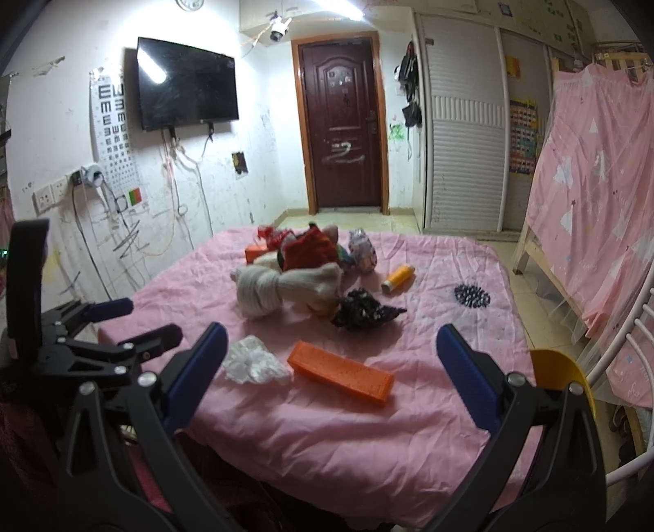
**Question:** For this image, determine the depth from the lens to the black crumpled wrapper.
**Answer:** 25.2 centimetres

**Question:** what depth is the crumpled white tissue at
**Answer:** 20.4 centimetres

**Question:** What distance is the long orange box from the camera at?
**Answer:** 19.3 centimetres

